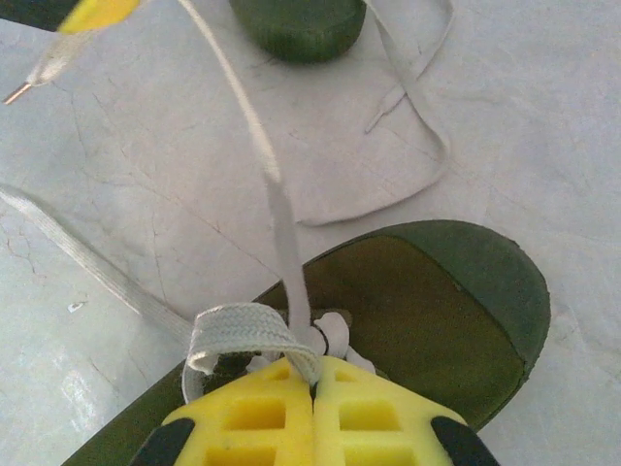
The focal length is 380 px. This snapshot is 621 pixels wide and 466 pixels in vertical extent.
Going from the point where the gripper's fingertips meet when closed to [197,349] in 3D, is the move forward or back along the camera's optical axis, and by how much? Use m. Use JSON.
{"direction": "back", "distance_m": 0.024}

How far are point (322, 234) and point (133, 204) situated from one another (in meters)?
0.122

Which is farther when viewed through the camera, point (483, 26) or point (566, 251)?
point (483, 26)

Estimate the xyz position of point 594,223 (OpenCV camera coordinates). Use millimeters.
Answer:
(165, -6, 216)

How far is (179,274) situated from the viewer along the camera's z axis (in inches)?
8.73

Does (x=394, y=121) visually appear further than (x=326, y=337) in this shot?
Yes

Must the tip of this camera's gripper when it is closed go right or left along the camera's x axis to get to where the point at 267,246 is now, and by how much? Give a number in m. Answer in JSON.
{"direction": "left", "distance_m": 0.024}

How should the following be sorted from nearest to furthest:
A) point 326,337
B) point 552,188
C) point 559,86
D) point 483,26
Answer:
point 326,337 → point 552,188 → point 559,86 → point 483,26

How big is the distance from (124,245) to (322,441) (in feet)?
0.679

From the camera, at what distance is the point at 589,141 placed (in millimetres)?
237

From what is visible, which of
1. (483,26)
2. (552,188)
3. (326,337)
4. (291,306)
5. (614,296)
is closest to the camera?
(326,337)

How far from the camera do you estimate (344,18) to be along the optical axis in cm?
24.4

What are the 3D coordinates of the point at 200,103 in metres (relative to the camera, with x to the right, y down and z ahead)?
(-0.075, -0.093, 0.269)

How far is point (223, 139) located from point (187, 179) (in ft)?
0.120

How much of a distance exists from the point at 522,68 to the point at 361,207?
15.6cm

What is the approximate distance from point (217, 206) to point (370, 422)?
18.6 cm

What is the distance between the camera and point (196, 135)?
25.9 centimetres

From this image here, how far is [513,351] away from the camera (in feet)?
0.519

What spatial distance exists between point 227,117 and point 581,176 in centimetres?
22.8

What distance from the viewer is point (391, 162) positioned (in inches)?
9.46

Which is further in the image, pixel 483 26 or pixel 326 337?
pixel 483 26

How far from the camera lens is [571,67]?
0.850 ft

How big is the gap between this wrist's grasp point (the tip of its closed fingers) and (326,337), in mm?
49

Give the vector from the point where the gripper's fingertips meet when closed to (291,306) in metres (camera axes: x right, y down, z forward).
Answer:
(-0.008, -0.004, 0.075)

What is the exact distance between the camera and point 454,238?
0.180 m

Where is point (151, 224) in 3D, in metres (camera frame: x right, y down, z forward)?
(-0.095, -0.006, 0.235)

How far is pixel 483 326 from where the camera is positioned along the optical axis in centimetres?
16.1
